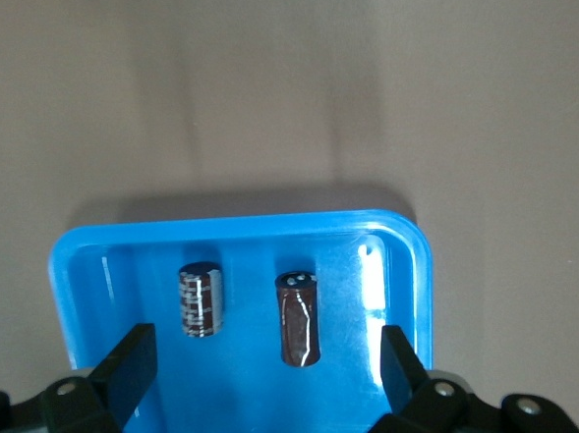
[request] If the arm picks up the brown capacitor @ (296, 288) and sets it down on the electrolytic capacitor @ (201, 278), is its sideways motion in the image rightward? Format: JSON
[reply] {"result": "no"}
[request] Suppose something hits the electrolytic capacitor @ (201, 278) on the side opposite the brown capacitor @ (296, 288). Does the electrolytic capacitor @ (201, 278) move left or right in the image? Format: JSON
[reply] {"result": "right"}
